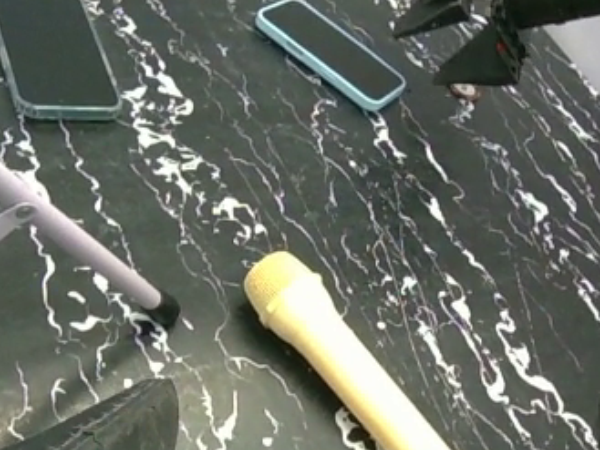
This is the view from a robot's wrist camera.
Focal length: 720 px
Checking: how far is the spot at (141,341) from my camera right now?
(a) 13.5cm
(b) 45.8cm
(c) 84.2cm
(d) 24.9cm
(b)
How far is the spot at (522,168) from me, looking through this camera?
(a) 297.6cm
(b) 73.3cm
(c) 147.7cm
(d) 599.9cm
(b)
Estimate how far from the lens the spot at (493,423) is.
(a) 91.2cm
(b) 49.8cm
(b)
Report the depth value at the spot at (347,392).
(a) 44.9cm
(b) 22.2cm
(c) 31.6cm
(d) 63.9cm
(a)
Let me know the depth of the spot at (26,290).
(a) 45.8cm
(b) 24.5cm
(a)
